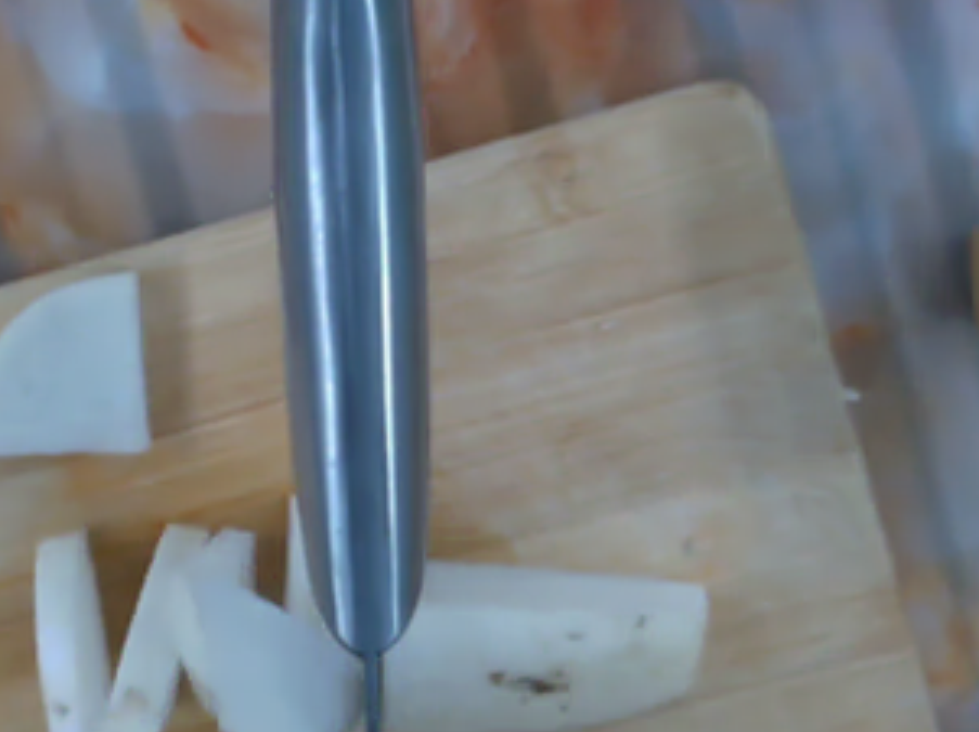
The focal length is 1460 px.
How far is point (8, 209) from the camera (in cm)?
31.5
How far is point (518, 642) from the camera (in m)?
0.275
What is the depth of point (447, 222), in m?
0.295
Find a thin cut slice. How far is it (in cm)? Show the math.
Pixel: (538, 649)
Endpoints: (546, 570), (546, 730)
Apparent span = 730 - 570 = 160 px
True span: about 3.3 cm
Distance from the camera = focal length * true span / apparent span = 1460 * 3.3 / 160 = 30.1 cm
